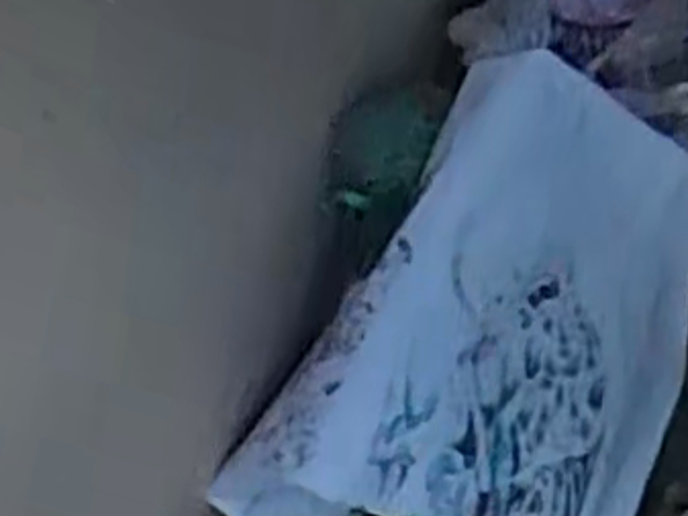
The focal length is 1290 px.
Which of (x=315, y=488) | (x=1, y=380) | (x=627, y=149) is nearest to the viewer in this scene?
(x=315, y=488)

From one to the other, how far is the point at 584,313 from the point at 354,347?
18.1 cm

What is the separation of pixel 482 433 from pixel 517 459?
0.119 ft

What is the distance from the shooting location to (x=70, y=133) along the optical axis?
33.25 inches

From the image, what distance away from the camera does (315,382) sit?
84.1 centimetres

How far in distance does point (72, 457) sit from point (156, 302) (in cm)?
18.7

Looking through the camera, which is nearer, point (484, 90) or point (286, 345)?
point (484, 90)

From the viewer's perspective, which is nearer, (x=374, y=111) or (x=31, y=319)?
(x=374, y=111)

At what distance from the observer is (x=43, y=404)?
103.4cm

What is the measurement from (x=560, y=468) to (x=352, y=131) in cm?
27.2

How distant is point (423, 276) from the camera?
2.832 feet

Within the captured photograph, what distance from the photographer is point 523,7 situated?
105.5 centimetres

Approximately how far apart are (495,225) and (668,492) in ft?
1.36

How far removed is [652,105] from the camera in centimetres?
105.1

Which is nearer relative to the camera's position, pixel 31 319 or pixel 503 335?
pixel 503 335

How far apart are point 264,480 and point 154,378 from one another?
0.20 meters

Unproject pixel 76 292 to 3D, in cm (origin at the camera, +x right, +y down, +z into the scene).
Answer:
(-20.2, 2.6, 96.4)

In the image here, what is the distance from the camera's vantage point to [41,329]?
0.99m

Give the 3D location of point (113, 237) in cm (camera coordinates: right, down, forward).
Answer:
(-16.5, -1.5, 91.9)

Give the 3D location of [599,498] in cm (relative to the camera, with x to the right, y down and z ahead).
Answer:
(17.8, 16.9, 89.9)

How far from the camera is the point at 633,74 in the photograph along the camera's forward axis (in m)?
0.99

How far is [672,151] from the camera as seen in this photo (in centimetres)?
95.1

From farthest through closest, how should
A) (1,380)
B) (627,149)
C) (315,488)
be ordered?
(1,380), (627,149), (315,488)
